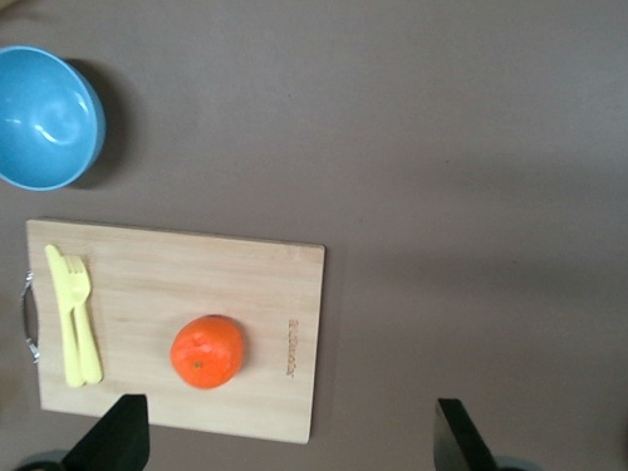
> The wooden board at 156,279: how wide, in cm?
32.6 centimetres
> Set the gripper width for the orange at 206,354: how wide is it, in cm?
7.6 centimetres
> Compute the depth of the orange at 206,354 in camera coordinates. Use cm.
49.3 centimetres
